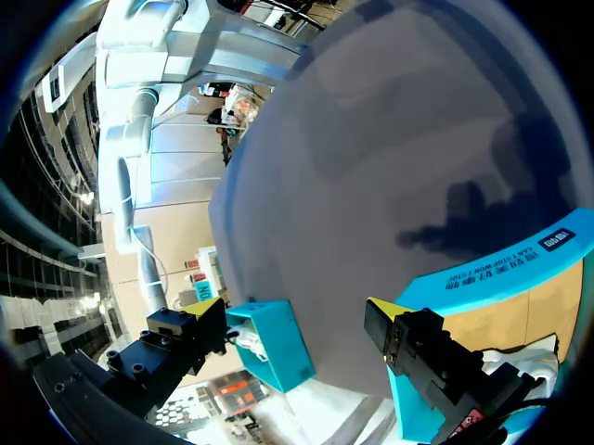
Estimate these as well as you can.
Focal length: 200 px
**I need to know which is nearer the camera, pixel (161, 133) or pixel (377, 214).**
That's pixel (377, 214).

**How much distance separates the camera from pixel (187, 249)?**
Depth: 2.115 meters.

**how much further is pixel (257, 376) than pixel (366, 201) from the cam**
It's 0.251 meters farther away.

**Range to pixel (191, 84)?**
It's 0.588 meters away.

**What's the depth to pixel (237, 209)?**
Roughly 0.826 meters.

